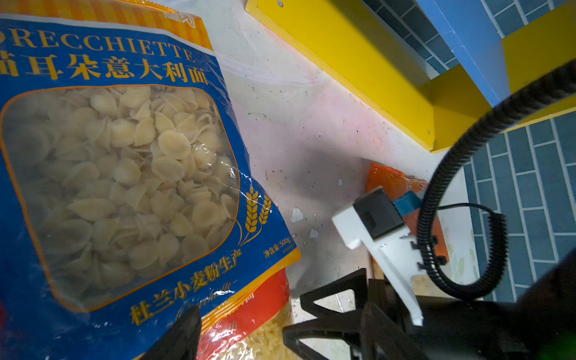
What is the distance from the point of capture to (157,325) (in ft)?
0.393

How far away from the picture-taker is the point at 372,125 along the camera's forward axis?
0.387 meters

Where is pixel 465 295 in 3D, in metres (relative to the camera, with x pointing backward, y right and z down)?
(-0.139, 0.128, 0.063)

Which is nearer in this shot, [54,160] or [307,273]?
[54,160]

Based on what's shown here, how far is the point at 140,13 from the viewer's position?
0.522ft

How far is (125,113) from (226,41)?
6.62 inches

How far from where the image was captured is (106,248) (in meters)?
0.120

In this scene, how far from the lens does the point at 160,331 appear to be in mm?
120

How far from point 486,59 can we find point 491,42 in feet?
0.286

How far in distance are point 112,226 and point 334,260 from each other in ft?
0.823

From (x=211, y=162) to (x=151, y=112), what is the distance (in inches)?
2.09

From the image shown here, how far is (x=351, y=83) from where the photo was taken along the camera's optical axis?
0.353 meters

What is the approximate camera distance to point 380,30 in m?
0.435

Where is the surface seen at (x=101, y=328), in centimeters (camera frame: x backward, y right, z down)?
(-10.8, -9.6, 6.6)

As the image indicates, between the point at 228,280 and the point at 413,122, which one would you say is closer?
the point at 228,280

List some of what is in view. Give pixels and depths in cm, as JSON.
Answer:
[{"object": "blue orecchiette bag", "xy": [124, 156], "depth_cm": 13.7}]

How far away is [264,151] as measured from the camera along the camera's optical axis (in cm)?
25.1

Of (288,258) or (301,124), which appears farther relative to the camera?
(301,124)
